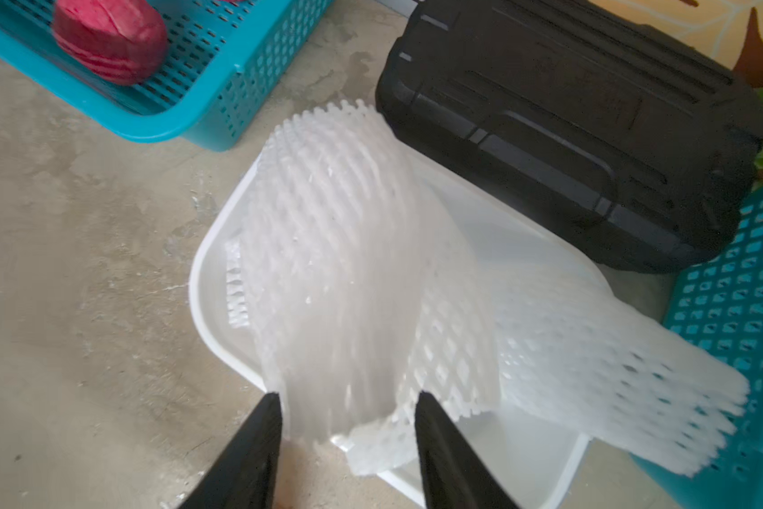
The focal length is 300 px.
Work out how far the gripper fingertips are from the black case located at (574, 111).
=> The black case sits 22.3 cm from the gripper's fingertips.
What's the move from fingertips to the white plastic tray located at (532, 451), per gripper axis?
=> To touch the white plastic tray, the robot must shift its gripper 11.1 cm to the right, 10.1 cm down and 4.8 cm forward.
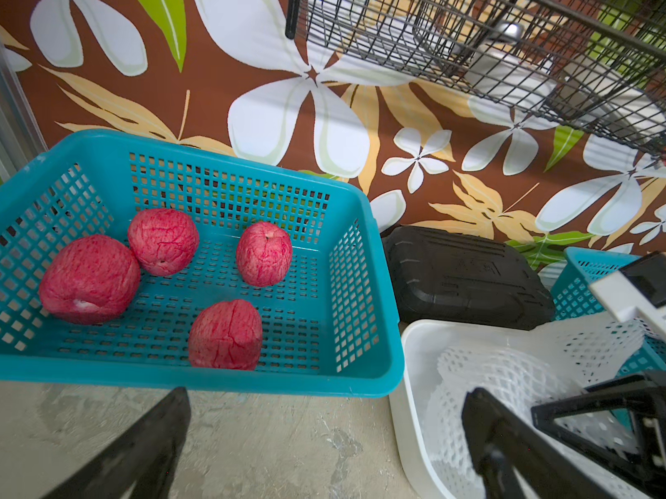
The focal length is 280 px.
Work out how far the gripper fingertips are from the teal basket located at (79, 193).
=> The teal basket located at (79, 193) sits 35.7 cm from the gripper's fingertips.
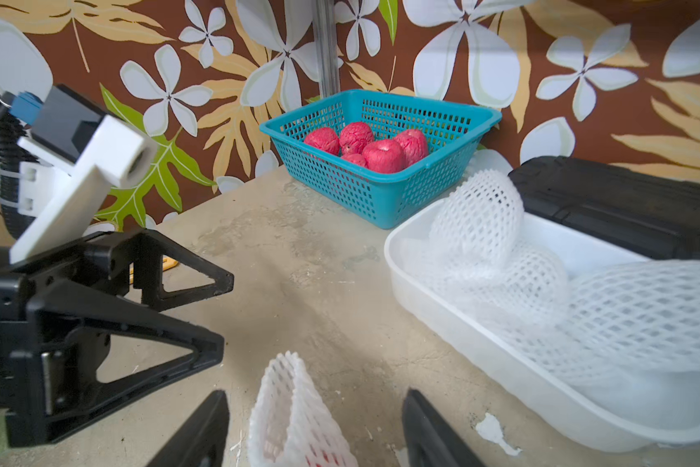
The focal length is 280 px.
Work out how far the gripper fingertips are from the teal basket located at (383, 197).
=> The teal basket sits 30.8 cm from the gripper's fingertips.
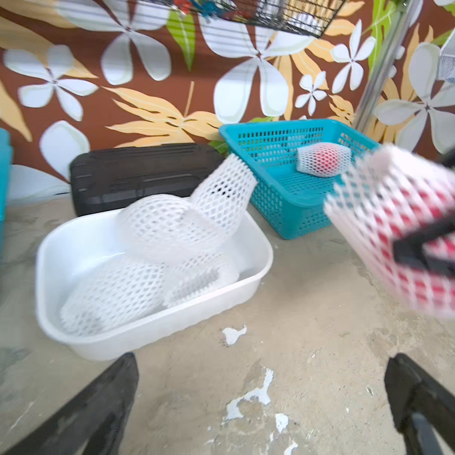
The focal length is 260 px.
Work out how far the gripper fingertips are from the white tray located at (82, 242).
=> The white tray sits 31.5 cm from the gripper's fingertips.
